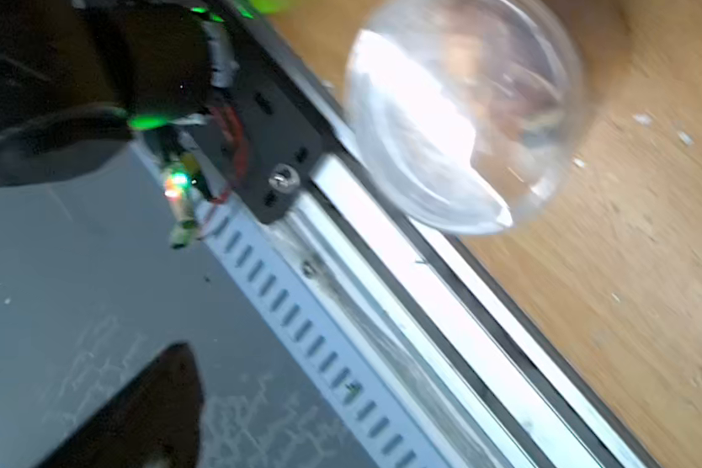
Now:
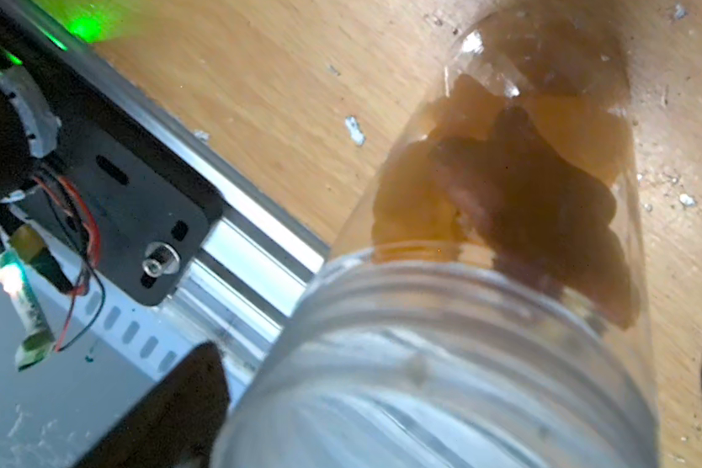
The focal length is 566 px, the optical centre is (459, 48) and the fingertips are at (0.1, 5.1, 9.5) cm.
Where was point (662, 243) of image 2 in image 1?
[667, 177]
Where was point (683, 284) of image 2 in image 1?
[684, 216]
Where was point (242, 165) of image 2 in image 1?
[354, 109]
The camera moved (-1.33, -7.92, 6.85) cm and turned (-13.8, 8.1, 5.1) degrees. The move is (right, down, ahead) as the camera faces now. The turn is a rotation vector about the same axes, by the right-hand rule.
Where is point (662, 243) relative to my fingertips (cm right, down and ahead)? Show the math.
Same point in image 1: (667, 177)
Lens distortion: small
Corrected for the turn = (667, 177) rotated by (13.8, -8.1, -5.1) degrees = (581, 22)
Disparity in y = 22 − 243 = -221 px
Pixels from centre = 22 − 48 = -26 px
Depth = (focal length × move down − pixels from centre × move ahead) / disparity = (566 × (-7.92) − (-26) × 6.85) / (-221) = (-4482.72 − (-178.1)) / (-221) = -4304.62 / (-221) = 19.5 cm
Right of the camera ≈ 7.0 cm
Down from the camera ≈ 6.3 cm
Offset = (right, down, depth) − fingertips = (7.0, 6.3, 19.5) − (0.1, 5.1, 9.5) = (6.9, 1.2, 10.0) cm
Would closing now pinch that exact spot? no
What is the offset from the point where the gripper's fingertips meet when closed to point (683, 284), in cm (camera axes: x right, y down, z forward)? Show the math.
Same point in image 1: (684, 216)
Lens distortion: small
Corrected for the turn = (684, 216) rotated by (13.8, -8.1, -5.1) degrees = (596, 55)
Disparity in y = 55 − 284 = -229 px
Pixels from centre = 55 − 48 = 7 px
Depth = (focal length × move down − pixels from centre × move ahead) / disparity = (566 × (-7.92) − 7 × 6.85) / (-229) = (-4482.72 − 47.95) / (-229) = -4530.67 / (-229) = 19.8 cm
Right of the camera ≈ 7.8 cm
Down from the camera ≈ 7.7 cm
Offset = (right, down, depth) − fingertips = (7.8, 7.7, 19.8) − (0.1, 5.1, 9.5) = (7.7, 2.6, 10.3) cm
Would closing now pinch that exact spot? no
